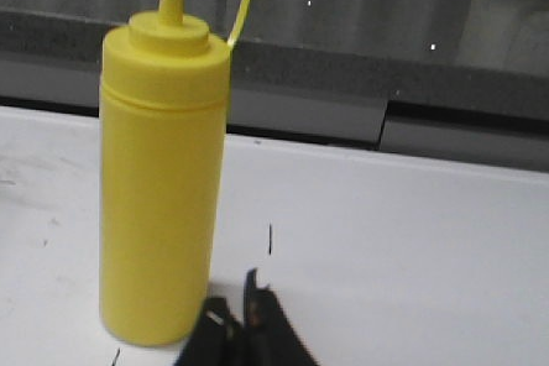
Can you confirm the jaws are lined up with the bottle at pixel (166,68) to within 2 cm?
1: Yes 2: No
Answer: 2: No
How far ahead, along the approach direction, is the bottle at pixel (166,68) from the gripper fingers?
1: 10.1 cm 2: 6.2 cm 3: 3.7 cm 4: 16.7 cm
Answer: 4: 16.7 cm
